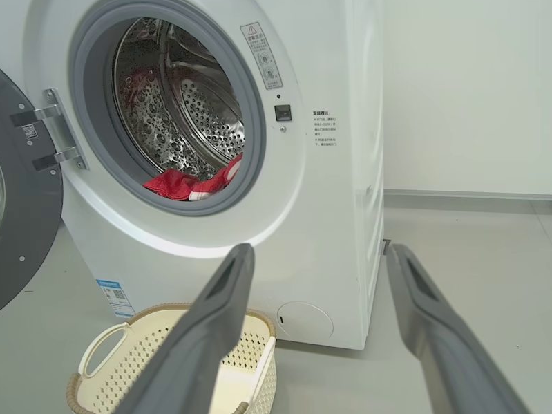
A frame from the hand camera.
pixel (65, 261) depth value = 111.6 cm
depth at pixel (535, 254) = 77.2 cm
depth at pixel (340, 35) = 36.2 cm
